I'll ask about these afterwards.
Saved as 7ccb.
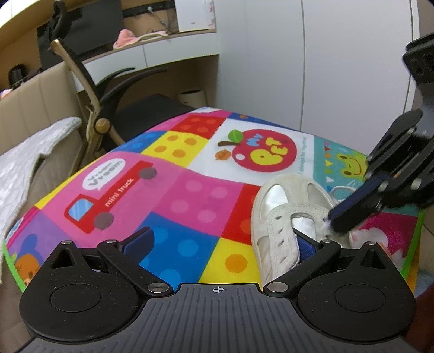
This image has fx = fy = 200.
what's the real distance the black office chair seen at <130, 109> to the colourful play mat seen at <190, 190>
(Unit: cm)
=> 92.4 centimetres
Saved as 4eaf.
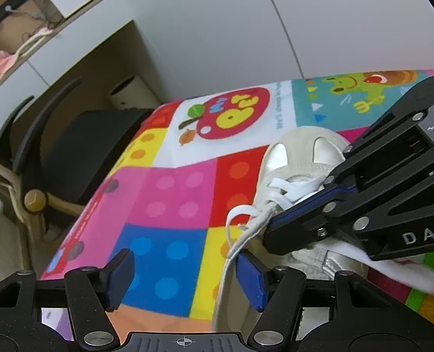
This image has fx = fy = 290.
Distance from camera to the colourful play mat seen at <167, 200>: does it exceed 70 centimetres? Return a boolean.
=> False
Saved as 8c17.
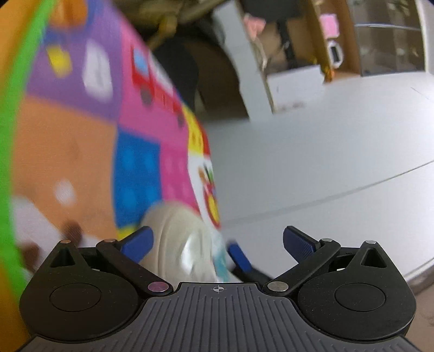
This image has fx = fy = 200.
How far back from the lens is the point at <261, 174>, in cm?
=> 87.7 centimetres
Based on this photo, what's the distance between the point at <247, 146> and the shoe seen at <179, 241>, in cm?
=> 93.7 centimetres
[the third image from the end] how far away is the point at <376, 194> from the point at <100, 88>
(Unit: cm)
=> 124.3 centimetres
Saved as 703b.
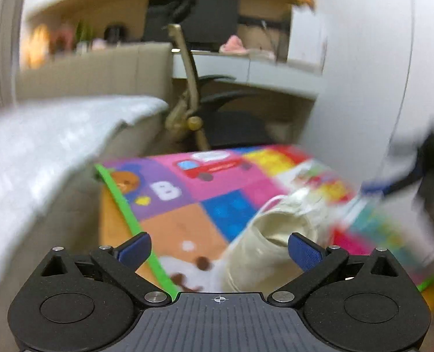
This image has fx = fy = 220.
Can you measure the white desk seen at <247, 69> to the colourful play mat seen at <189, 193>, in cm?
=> 103.5 centimetres
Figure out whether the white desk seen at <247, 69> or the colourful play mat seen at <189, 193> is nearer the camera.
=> The colourful play mat
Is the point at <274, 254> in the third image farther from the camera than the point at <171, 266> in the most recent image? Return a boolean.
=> True
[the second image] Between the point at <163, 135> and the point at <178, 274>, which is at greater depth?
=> The point at <163, 135>
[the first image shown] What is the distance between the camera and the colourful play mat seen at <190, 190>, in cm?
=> 29.1 centimetres
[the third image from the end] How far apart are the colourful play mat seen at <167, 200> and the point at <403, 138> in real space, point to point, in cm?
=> 25.7 centimetres
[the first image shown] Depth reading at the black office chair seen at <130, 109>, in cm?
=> 100.1 centimetres
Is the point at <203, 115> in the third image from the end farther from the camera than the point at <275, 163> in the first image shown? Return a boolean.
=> True
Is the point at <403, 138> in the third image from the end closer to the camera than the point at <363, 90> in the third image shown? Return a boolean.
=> True
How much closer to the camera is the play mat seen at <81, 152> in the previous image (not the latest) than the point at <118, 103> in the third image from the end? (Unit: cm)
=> 137.0 centimetres
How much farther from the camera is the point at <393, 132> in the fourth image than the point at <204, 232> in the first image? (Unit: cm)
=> 30.7 centimetres
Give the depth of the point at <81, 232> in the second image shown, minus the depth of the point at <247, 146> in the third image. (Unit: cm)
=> -75.0 centimetres
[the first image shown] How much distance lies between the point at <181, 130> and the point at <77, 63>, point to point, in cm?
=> 48.5 centimetres
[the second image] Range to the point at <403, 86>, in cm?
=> 28.8 centimetres
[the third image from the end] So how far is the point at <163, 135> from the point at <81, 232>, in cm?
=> 18.8 centimetres
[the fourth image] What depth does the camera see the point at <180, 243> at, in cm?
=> 26.2 centimetres
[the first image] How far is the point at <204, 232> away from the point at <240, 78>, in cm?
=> 105.3 centimetres
